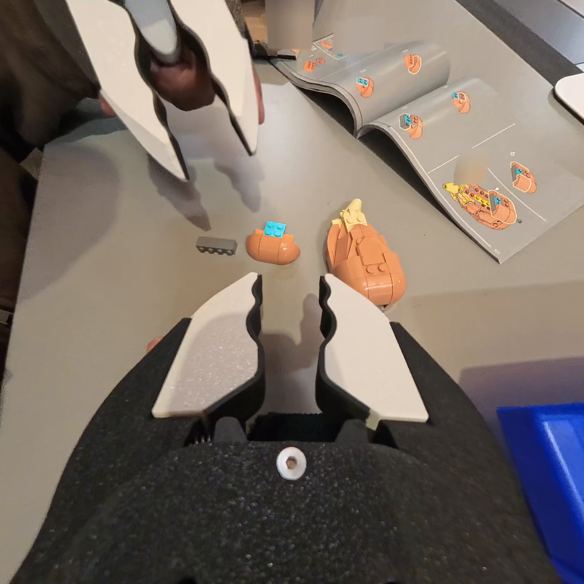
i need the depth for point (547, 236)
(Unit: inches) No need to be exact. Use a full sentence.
Looking through the camera, point (547, 236) is about 8 in away.
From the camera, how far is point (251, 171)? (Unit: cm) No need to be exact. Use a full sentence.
The range from the camera to point (251, 171) is 24 cm.
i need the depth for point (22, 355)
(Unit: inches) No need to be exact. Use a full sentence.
Along the camera's viewing axis, point (22, 355) is 7 in out.
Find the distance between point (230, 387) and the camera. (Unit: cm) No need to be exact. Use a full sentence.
Point (230, 387) is at a depth of 7 cm.
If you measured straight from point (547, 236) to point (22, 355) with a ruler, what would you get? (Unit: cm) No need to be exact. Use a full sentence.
Going straight from point (547, 236) to point (22, 355) covers 42 cm.
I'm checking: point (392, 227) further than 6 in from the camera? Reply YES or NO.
YES
